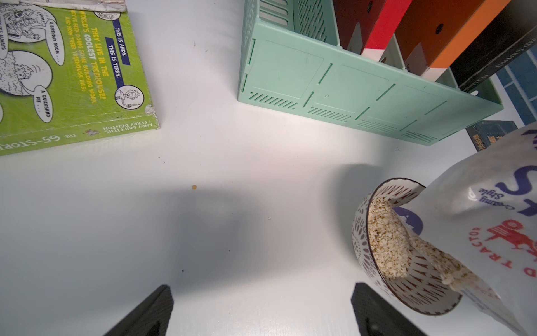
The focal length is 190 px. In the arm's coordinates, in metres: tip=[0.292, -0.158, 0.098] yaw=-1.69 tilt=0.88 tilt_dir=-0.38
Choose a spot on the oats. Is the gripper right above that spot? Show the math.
Oats: at (388, 241)
Going straight down, the gripper lands at: (234, 273)
Error right in the picture ≈ 0.160 m
Error up in the picture ≈ 0.027 m
Picture right, in the arm's axes = (cos(yaw), sin(yaw)) = (cos(-1.69), sin(-1.69)) = (-0.119, -0.993)
Picture up, in the arm's axes = (-sin(yaw), cos(yaw)) = (0.993, -0.119)
Move = error right · picture right + error up · picture up = 0.160 · (-0.119, -0.993) + 0.027 · (0.993, -0.119) = (0.008, -0.162) m
New position = tip + move = (0.292, -0.158) + (0.008, -0.162) = (0.300, -0.320) m
Length of the move = √(0.008² + (-0.162)²) = 0.162 m
Lined up (within 0.02 m)? 0.162 ≥ 0.02, so no
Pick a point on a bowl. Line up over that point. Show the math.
Bowl: at (407, 291)
Going straight down, the gripper lands at: (234, 273)
Error right in the picture ≈ 0.161 m
Error up in the picture ≈ -0.016 m
Picture right, in the arm's axes = (cos(yaw), sin(yaw)) = (cos(-1.69), sin(-1.69)) = (-0.119, -0.993)
Picture up, in the arm's axes = (-sin(yaw), cos(yaw)) = (0.993, -0.119)
Move = error right · picture right + error up · picture up = 0.161 · (-0.119, -0.993) + (-0.016) · (0.993, -0.119) = (-0.035, -0.158) m
New position = tip + move = (0.292, -0.158) + (-0.035, -0.158) = (0.257, -0.316) m
Length of the move = √((-0.035)² + (-0.158)²) = 0.162 m
Lined up already (within 0.02 m)? 0.162 ≥ 0.02, so no
